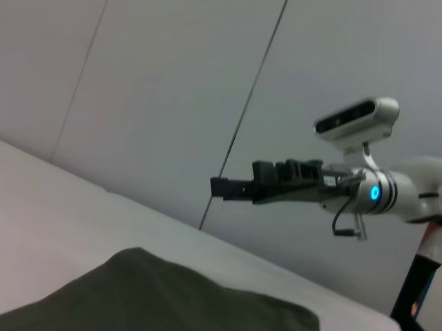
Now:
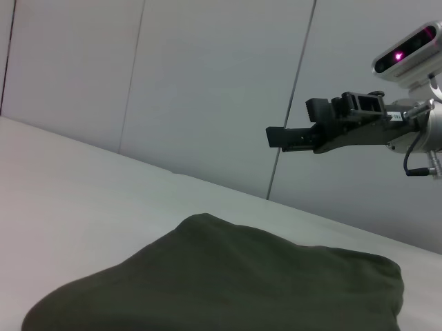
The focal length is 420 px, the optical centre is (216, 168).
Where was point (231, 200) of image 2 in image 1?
[164, 228]
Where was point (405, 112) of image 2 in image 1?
[339, 178]
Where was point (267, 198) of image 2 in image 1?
[200, 227]
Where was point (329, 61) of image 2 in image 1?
[274, 105]
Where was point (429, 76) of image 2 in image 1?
[364, 144]
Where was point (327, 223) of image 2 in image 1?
[255, 261]
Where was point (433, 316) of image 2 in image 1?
out of view
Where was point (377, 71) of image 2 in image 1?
[317, 131]
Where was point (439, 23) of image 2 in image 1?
[378, 100]
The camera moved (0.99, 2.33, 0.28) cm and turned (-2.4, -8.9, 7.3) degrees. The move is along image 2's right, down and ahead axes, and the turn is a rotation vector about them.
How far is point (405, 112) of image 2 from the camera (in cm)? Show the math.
Same point in image 1: (339, 178)
Lens distortion: small
Corrected for the turn = (339, 178) rotated by (2.4, 8.9, -7.3) degrees = (413, 139)
Disparity in y = 139 - 112 = 27 px
Pixels from centre = 139 - 168 = -29 px
Depth = (focal length * move down - pixels from centre * move ahead) / disparity = (420 * 2.33 - (-29) * 0.28) / 27 = (978.6 - (-8.12)) / 27 = 986.72 / 27 = 36.5 cm
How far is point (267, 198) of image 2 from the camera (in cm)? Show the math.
Same point in image 1: (200, 227)
Lens distortion: small
Corrected for the turn = (200, 227) rotated by (2.4, 8.9, -7.3) degrees = (272, 207)
Disparity in y = 207 - 198 = 9 px, too small to triangulate
Estimated depth ≈ 88.3 cm
